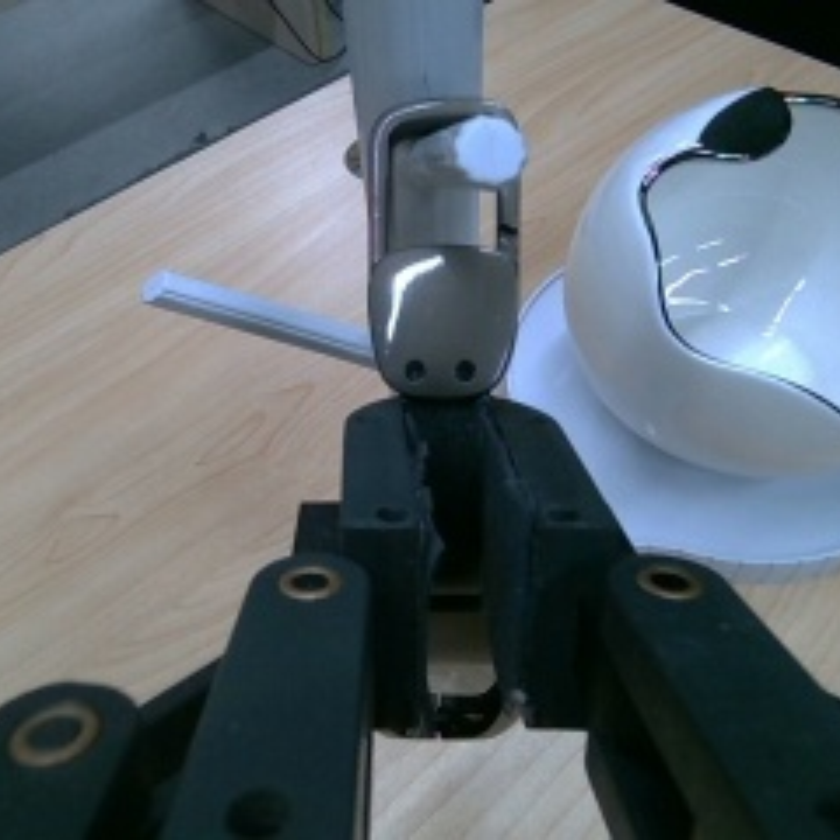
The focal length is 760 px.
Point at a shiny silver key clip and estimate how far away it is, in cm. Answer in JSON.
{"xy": [442, 285], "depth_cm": 9.3}
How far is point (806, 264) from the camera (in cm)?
30.1
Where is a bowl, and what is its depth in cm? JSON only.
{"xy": [782, 250], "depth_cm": 30.2}
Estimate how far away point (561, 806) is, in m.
0.232
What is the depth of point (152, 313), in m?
0.373
